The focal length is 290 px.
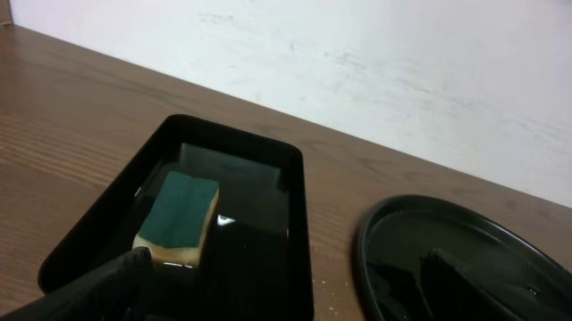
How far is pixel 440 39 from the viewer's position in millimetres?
519

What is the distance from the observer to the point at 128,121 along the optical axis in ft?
1.354

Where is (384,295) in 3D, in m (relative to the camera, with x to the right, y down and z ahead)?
(0.099, 0.138, 0.297)

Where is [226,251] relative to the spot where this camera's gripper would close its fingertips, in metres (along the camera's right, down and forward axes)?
(-0.060, 0.055, 0.189)

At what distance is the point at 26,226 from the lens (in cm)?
24.1

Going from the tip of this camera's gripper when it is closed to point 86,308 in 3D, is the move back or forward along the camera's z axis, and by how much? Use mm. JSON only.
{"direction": "back", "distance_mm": 34}

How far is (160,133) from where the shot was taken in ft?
1.181

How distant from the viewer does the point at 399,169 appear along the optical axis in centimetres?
56.1

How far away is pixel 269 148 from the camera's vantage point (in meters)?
0.420

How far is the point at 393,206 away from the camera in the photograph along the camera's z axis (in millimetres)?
428

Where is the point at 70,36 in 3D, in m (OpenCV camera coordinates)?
(-0.427, -0.246, 0.562)

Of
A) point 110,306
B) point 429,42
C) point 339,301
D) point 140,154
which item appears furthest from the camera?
point 429,42

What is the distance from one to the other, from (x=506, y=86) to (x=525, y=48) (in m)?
0.071

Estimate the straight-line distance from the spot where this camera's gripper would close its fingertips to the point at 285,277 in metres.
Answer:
0.202

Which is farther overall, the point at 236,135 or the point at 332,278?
the point at 236,135

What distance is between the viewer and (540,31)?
0.502m

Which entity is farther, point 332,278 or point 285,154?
point 285,154

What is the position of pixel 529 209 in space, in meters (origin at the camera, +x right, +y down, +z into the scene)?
(0.507, 0.102, 0.603)

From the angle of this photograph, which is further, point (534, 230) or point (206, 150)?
point (534, 230)

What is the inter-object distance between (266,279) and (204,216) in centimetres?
8.4

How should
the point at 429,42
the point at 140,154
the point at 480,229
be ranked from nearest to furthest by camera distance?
the point at 140,154 → the point at 480,229 → the point at 429,42

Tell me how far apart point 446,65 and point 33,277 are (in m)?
0.644

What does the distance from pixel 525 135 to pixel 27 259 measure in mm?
810

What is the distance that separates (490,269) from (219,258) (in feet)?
1.184

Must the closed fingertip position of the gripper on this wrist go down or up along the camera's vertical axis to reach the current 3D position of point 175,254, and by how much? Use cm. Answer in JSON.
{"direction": "down", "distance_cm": 4.4}

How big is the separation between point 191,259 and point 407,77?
50.5 cm

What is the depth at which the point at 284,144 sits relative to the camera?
1.373 ft
